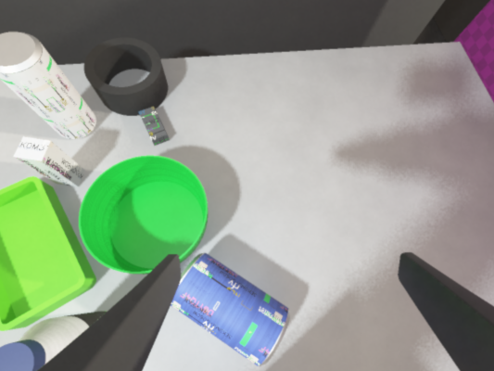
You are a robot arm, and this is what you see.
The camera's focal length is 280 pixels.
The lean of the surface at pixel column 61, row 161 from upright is 0 deg.
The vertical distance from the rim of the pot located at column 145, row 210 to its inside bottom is 0.059 meters.
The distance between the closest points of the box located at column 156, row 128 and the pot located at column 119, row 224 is 0.052 meters.
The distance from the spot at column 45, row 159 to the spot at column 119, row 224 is 0.107 meters.
